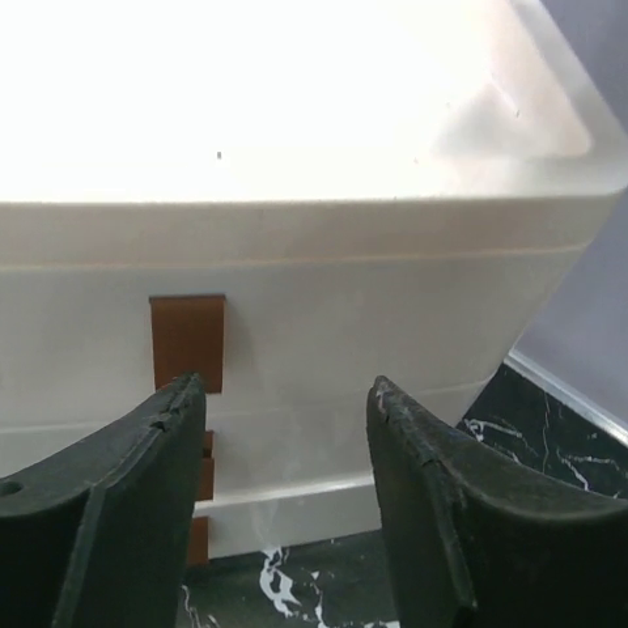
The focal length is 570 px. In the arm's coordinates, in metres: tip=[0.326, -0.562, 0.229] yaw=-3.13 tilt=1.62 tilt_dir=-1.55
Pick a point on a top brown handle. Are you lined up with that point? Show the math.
Top brown handle: pixel (186, 338)
Spot straight below the gripper: (223, 612)
Gap right in the image ≈ -0.028 m
Gap up in the image ≈ 0.018 m
Image right, in the arm's axes = (cos(yaw), sin(yaw)) = (cos(-3.13), sin(-3.13)) = (-1.000, -0.012)
Image up, in the arm's axes = (-sin(yaw), cos(yaw)) = (0.012, -1.000)
Move = gap right × image right + gap up × image up = -0.028 × (-1.000, -0.012) + 0.018 × (0.012, -1.000) = (0.028, -0.018) m
Target = tip + move = (0.326, -0.562) + (0.028, -0.018) = (0.354, -0.580) m
Distance to move = √(0.028² + (-0.018)²) = 0.033 m
Lined up (within 0.02 m)? 0.033 ≥ 0.02, so no
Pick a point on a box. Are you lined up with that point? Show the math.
Box: pixel (11, 301)
Spot straight below the gripper: (223, 612)
Gap right in the image ≈ -0.073 m
Gap up in the image ≈ 0.013 m
Image right, in the arm's axes = (cos(yaw), sin(yaw)) = (cos(-3.13), sin(-3.13)) = (-1.000, -0.012)
Image up, in the arm's axes = (-sin(yaw), cos(yaw)) = (0.012, -1.000)
Move = gap right × image right + gap up × image up = -0.073 × (-1.000, -0.012) + 0.013 × (0.012, -1.000) = (0.073, -0.012) m
Target = tip + move = (0.326, -0.562) + (0.073, -0.012) = (0.399, -0.574) m
Distance to move = √(0.073² + (-0.012)²) = 0.074 m
Lined up (within 0.02 m)? 0.074 ≥ 0.02, so no
